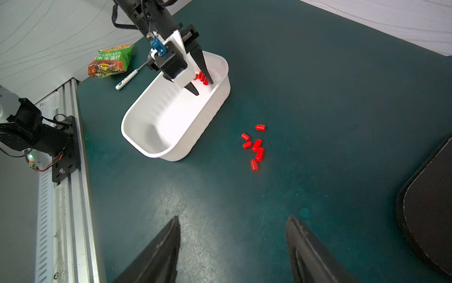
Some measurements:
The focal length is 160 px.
**What's the lateral misalignment of the shallow white plastic tub at x=168, y=117 relative to the jaws? Tell me briefly.**
For the shallow white plastic tub at x=168, y=117: 16.1 centimeters left.

**What advance is still needed to bring the fingertips level with the shallow white plastic tub at x=168, y=117? Tell me briefly.**
32.9 centimeters.

